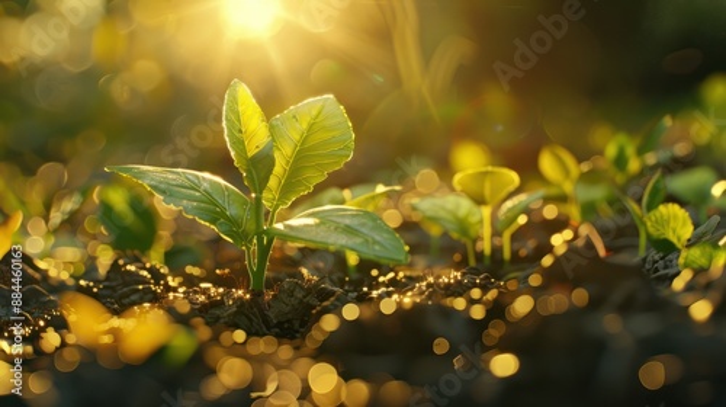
(1) So how far is the small sprout at column 276, row 182 from the plant stem at column 259, row 246 (cm)? Roughly is fine.
Solution: 2cm
(2) What's the spatial distance between the point at column 170, row 178 and the large green leaf at column 198, row 198 (cm)? Roughly is fine.
Solution: 1cm
(3) Kindly provide the distance between the point at column 13, row 311 and the point at column 188, row 179.
(A) 12cm
(B) 7cm
Solution: (B) 7cm
(4) camera to the plant stem at column 259, row 246 distance pls
(A) 38cm
(B) 5cm
(C) 19cm
(D) 9cm
Solution: (A) 38cm
(5) how far away is the large green leaf at column 198, row 198 from the camera in this shot
(A) 37cm
(B) 22cm
Solution: (A) 37cm
(6) Does the gap between the lens and the point at column 144, row 346 exceed 47cm?
(A) No
(B) Yes
Solution: (A) No
